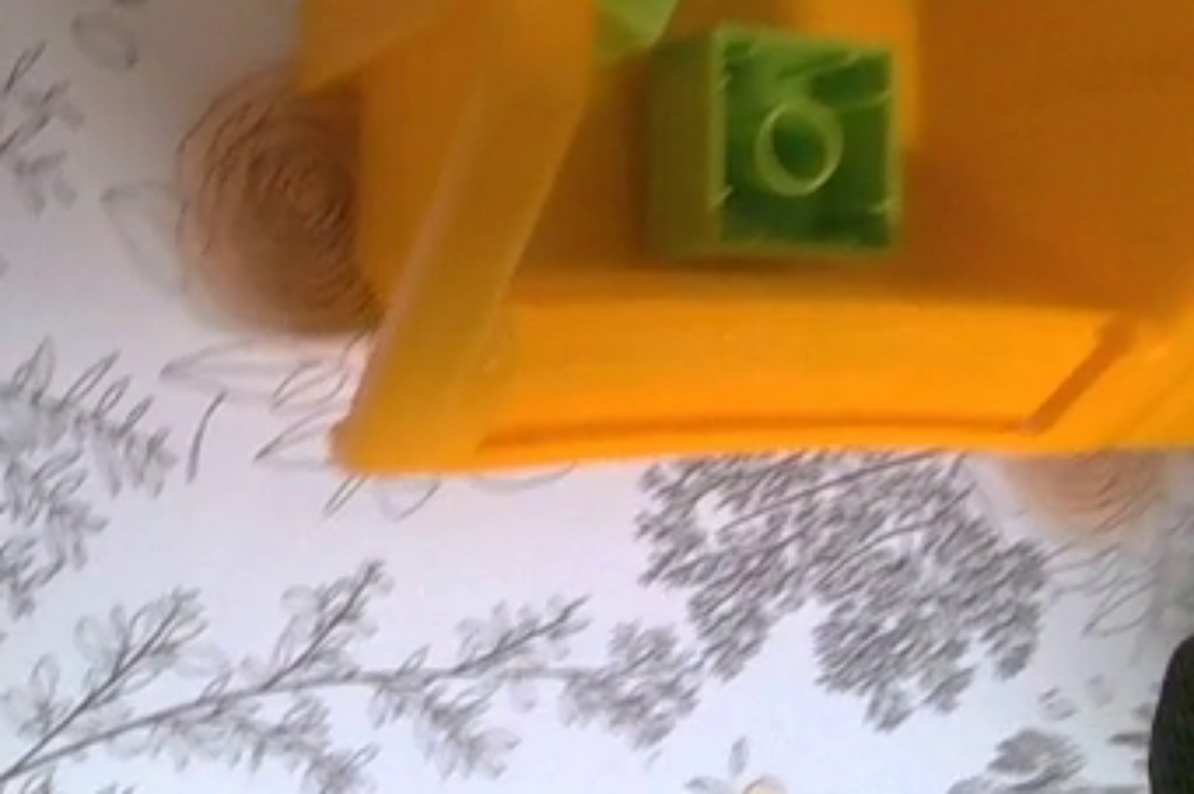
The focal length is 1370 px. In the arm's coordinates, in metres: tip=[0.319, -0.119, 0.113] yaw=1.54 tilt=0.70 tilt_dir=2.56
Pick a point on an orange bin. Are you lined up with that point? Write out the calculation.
Orange bin: pixel (1178, 15)
Where the gripper would land if lowered vertically: (192, 557)
Offset right in the picture ≈ 0.122 m
Offset up in the picture ≈ 0.071 m
Picture right, in the arm's axes = (cos(yaw), sin(yaw)) = (cos(1.54), sin(1.54)) = (0.031, 1.000)
Picture up, in the arm's axes = (-sin(yaw), cos(yaw)) = (-1.000, 0.031)
Move = offset right × picture right + offset up × picture up = 0.122 × (0.031, 1.000) + 0.071 × (-1.000, 0.031) = (-0.067, 0.124) m
Goal = tip + move = (0.319, -0.119) + (-0.067, 0.124) = (0.252, 0.005) m
Distance to move = √((-0.067)² + 0.124²) = 0.141 m
Lined up (within 0.02 m)? 0.141 ≥ 0.02, so no
